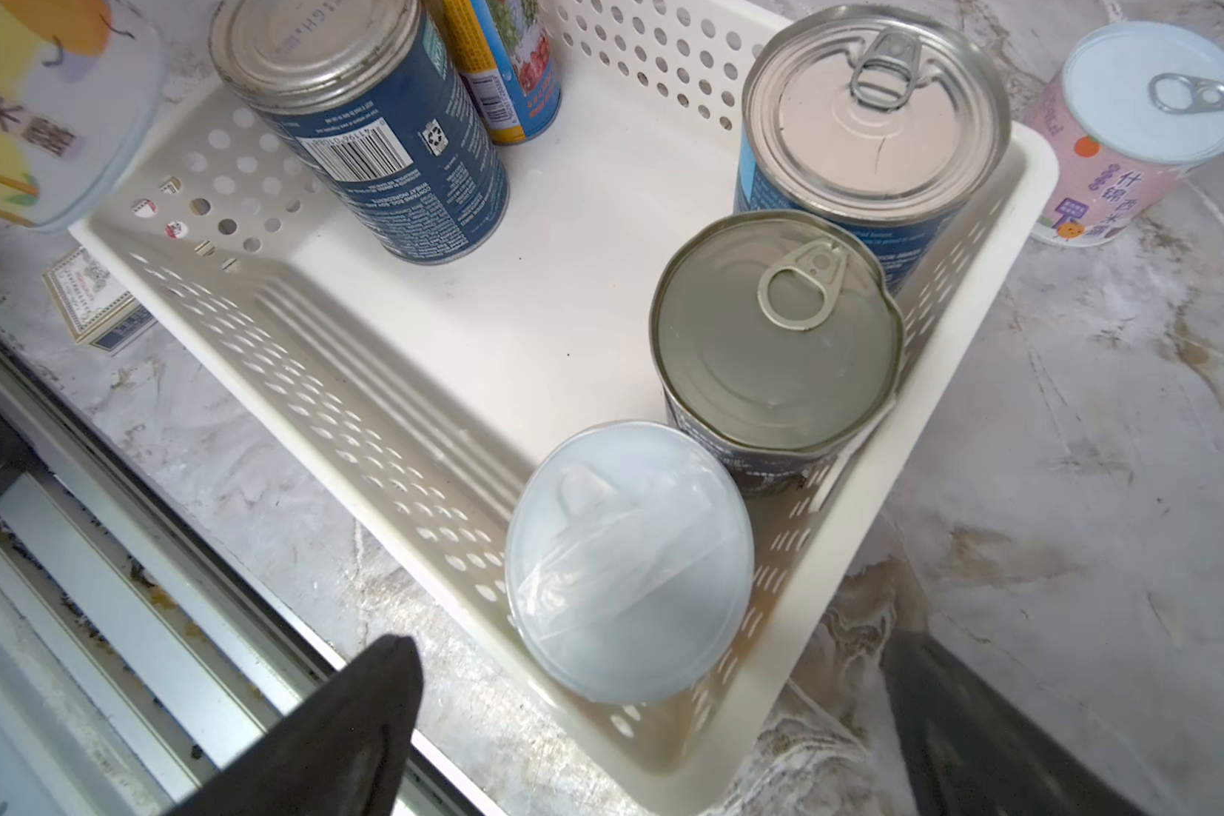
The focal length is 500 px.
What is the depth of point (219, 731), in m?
0.223
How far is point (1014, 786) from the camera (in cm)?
6.6
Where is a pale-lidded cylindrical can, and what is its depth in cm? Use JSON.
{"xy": [877, 126], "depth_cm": 16.8}
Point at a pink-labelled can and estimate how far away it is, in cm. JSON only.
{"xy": [1143, 107], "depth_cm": 22.0}
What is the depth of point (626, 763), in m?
0.137
